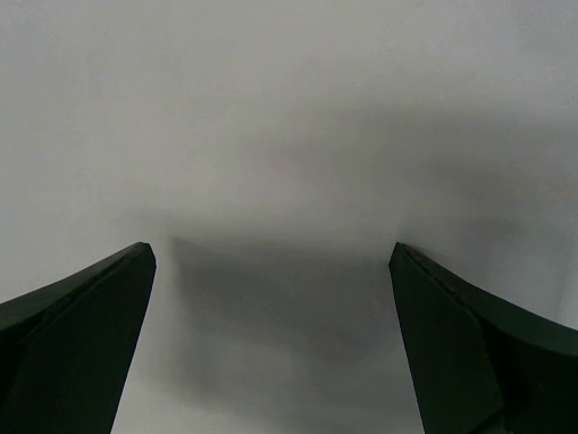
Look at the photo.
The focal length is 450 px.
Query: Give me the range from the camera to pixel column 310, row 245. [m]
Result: around 0.154 m
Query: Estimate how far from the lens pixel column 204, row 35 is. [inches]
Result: around 5.5 in
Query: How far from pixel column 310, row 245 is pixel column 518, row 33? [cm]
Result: around 9.0 cm
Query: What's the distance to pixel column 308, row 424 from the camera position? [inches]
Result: around 6.9 in
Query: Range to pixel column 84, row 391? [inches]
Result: around 4.0 in
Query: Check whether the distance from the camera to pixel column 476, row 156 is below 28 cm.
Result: yes
